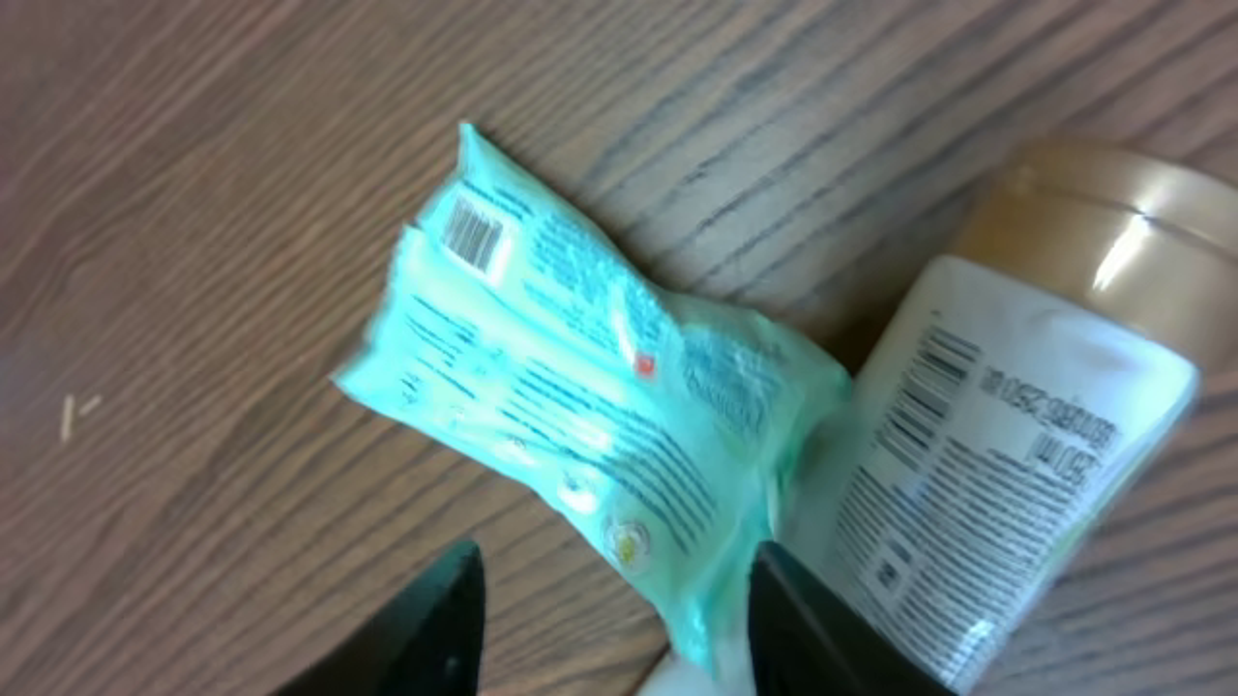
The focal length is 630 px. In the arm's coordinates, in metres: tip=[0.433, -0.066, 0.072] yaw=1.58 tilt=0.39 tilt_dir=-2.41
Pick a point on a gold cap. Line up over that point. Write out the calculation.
Gold cap: pixel (1103, 223)
Going straight down, the gripper lands at: (676, 462)
Error right in the picture ≈ 0.074 m
Error up in the picture ≈ 0.054 m
Picture right, in the arm's axes = (cos(yaw), sin(yaw)) = (cos(1.58), sin(1.58)) = (-0.009, 1.000)
Picture up, in the arm's axes = (-sin(yaw), cos(yaw)) = (-1.000, -0.009)
Move = error right · picture right + error up · picture up = 0.074 · (-0.009, 1.000) + 0.054 · (-1.000, -0.009) = (-0.055, 0.074) m
Goal = tip + move = (0.433, -0.066) + (-0.055, 0.074) = (0.378, 0.008) m
Distance to move = √((-0.055)² + 0.074²) = 0.092 m
Lined up before the move (within 0.02 m)? 0.092 ≥ 0.02, so no
